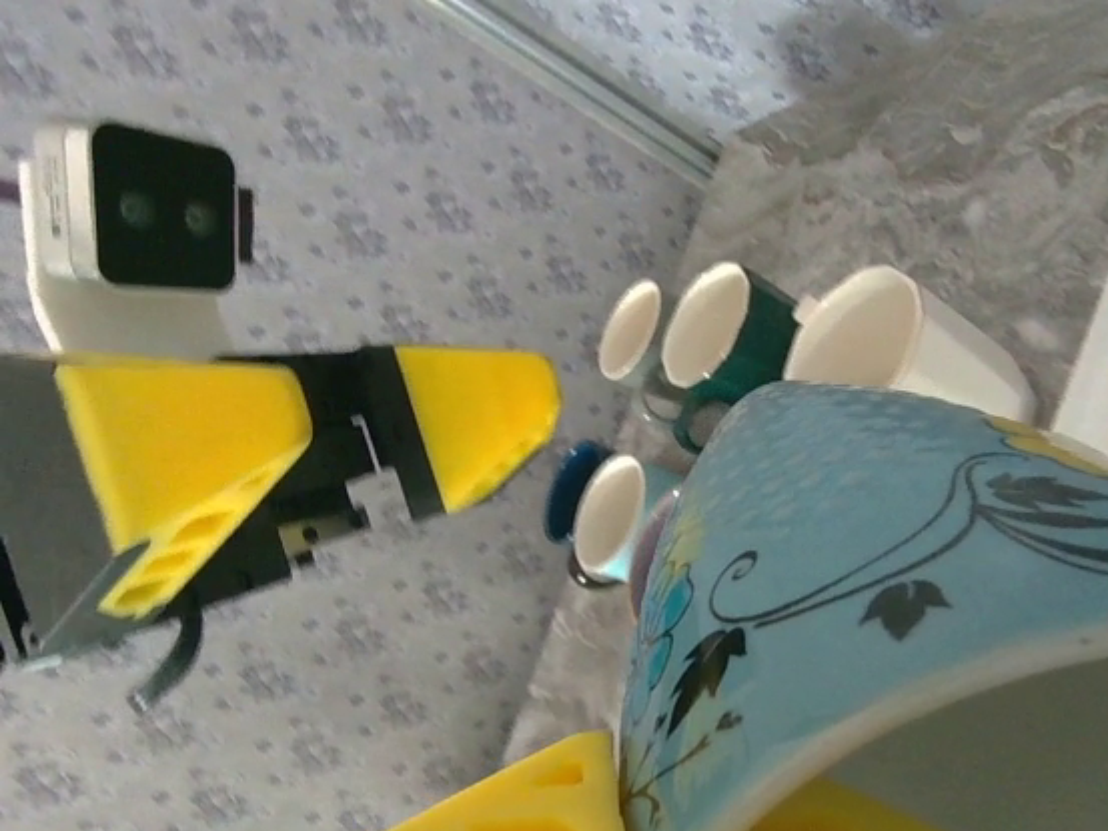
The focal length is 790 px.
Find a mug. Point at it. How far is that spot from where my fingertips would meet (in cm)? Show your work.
Where the fingertips would meet: pixel (652, 777), depth ≈ 9.3 cm
Mug: pixel (878, 331), depth ≈ 37.5 cm
Ahead = object depth − fingertip depth = 37.5 − 9.3 = 28.2 cm
Right of the fingertips ≈ 11.1 cm
Down from the fingertips ≈ -10.7 cm
Distance = √(ahead² + right² + down²) = √(28.2² + 11.1² + (-10.7)²) = 32.1 cm
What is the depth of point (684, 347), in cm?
50.7
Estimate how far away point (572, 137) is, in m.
0.788
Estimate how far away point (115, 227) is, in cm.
19.9
